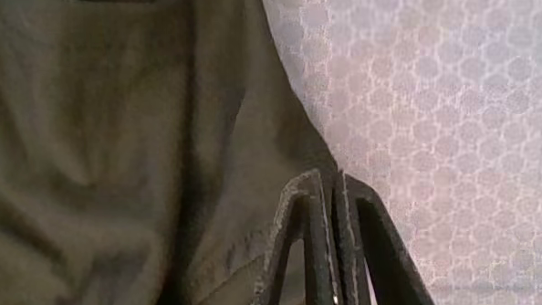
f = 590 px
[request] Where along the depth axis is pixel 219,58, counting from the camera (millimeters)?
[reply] Approx. 164 mm.
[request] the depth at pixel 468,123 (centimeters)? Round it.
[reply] Approx. 17 cm.
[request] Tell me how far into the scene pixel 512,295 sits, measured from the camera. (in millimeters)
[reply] Approx. 183 mm.
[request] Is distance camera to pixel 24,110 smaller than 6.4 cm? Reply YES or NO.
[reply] NO.
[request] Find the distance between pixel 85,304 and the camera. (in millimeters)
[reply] Approx. 174 mm.
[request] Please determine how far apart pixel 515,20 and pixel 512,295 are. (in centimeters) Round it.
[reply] Approx. 8 cm.
